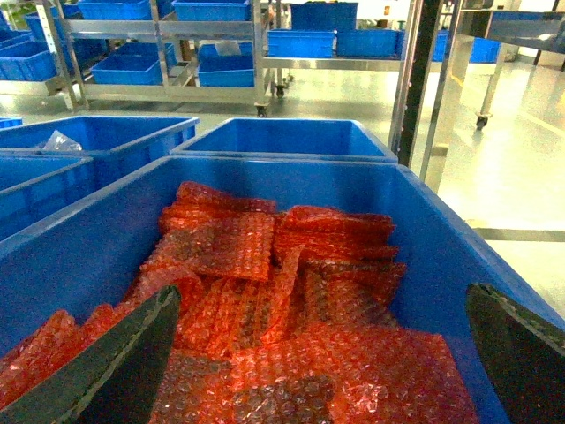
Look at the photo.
Question: What distance separates the point at x=83, y=134 from the camera?
Answer: ~37.8 in

Question: distance the point at x=380, y=260 and the point at x=283, y=225
Answer: ~4.9 in

Question: From this vantage point, how far off is the point at x=237, y=122?
Answer: ~36.9 in

Question: Need depth of the point at x=283, y=225 from the camera.
Answer: ~17.2 in

Question: Which is nearer in depth, the point at x=188, y=302 or the point at x=252, y=204?
Answer: the point at x=188, y=302

Question: Find the depth of the point at x=191, y=154.
Answer: ~20.7 in

Question: Could you estimate how far the point at x=380, y=260 is from the camera?
Answer: ~16.3 in

